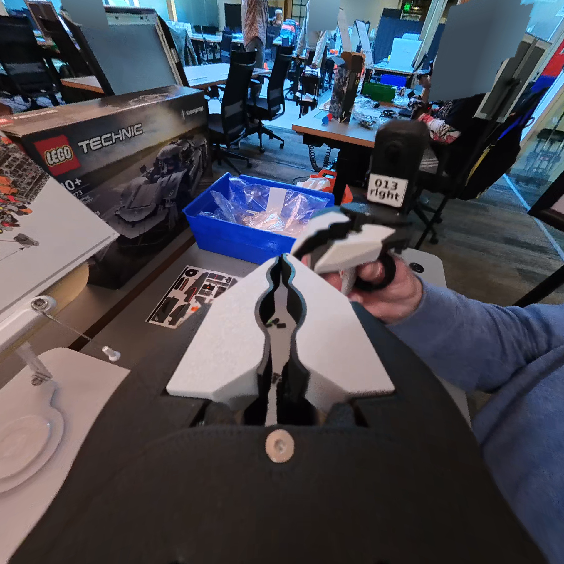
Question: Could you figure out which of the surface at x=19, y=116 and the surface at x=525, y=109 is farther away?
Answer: The surface at x=525, y=109

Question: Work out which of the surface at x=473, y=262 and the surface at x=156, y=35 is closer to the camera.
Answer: The surface at x=156, y=35

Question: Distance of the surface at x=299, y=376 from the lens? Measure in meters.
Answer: Approximately 0.07 m

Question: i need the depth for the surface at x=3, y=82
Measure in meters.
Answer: Approximately 2.78 m

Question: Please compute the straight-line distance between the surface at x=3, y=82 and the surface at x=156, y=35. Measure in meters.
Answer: Approximately 4.07 m

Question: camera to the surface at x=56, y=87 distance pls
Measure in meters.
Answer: Approximately 3.15 m

